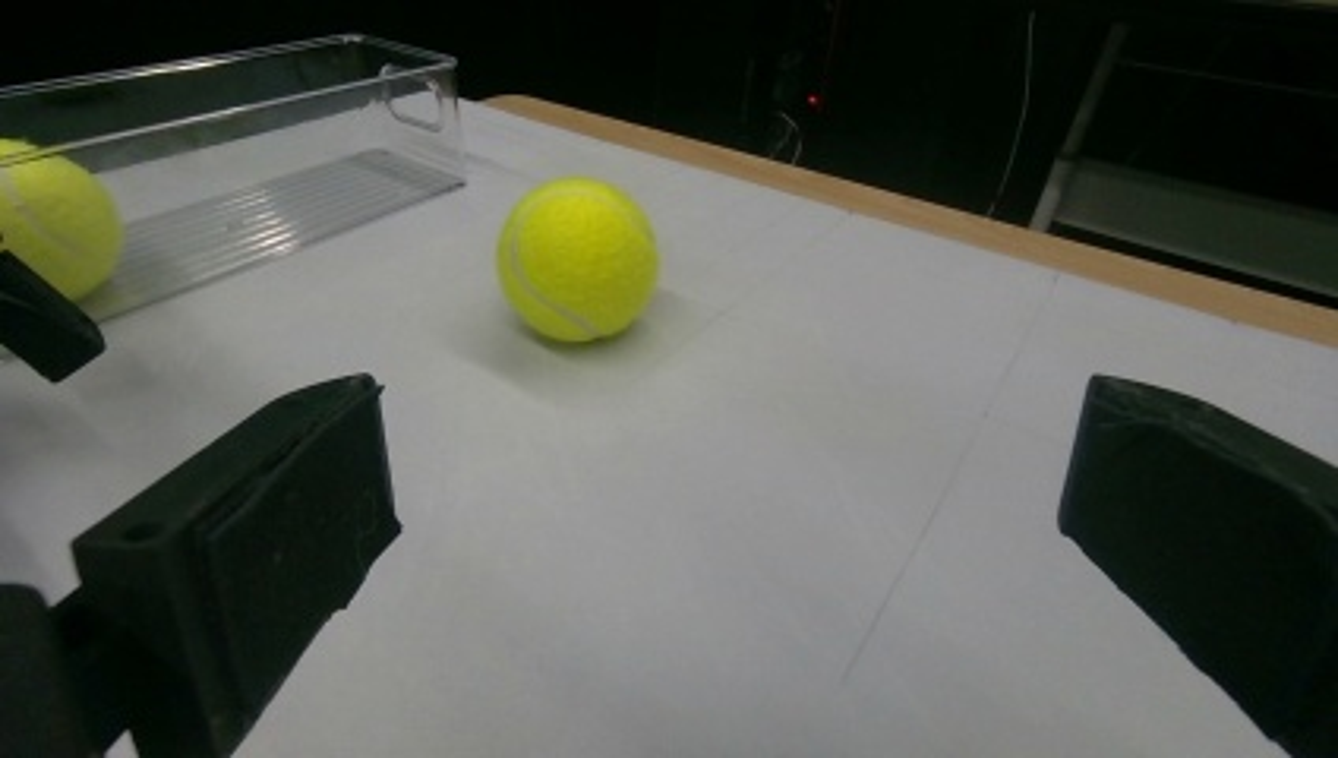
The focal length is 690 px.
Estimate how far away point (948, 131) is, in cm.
149.9
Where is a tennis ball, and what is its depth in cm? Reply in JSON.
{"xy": [579, 257], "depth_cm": 25.4}
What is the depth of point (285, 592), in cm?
6.7
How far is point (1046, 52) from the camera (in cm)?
134.2
